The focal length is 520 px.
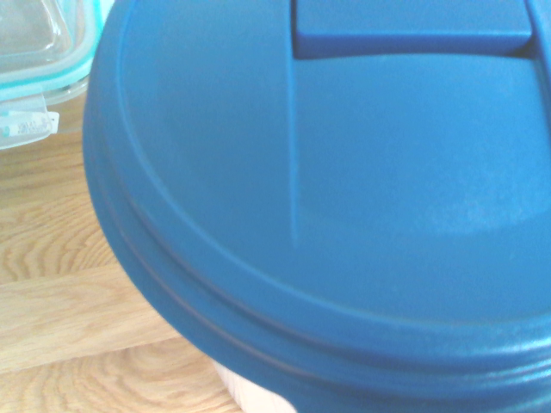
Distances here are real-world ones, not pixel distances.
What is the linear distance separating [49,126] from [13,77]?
36 mm

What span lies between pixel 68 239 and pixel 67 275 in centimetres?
2.2

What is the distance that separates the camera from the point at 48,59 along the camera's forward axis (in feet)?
0.901

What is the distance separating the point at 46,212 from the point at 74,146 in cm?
4.8

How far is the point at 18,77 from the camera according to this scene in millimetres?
258

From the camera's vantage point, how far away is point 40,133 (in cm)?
28.5

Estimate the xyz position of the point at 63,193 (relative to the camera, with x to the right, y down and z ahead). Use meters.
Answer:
(-0.131, -0.005, 0.324)

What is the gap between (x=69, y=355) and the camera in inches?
11.12

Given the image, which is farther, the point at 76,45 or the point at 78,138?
the point at 78,138

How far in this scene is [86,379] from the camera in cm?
27.8

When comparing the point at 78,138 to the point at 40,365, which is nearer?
the point at 40,365

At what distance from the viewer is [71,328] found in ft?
0.948

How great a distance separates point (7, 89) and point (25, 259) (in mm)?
101

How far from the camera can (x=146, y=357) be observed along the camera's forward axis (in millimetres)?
285

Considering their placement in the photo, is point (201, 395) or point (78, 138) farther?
point (78, 138)

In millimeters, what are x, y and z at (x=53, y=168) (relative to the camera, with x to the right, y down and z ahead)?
(-140, -21, 331)

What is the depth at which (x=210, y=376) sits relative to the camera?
0.283 metres

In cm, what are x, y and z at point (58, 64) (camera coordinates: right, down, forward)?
(-11.2, -7.1, 27.0)

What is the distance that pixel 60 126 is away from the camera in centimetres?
34.0

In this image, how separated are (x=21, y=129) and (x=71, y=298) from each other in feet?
0.315

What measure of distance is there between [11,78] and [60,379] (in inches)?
6.13
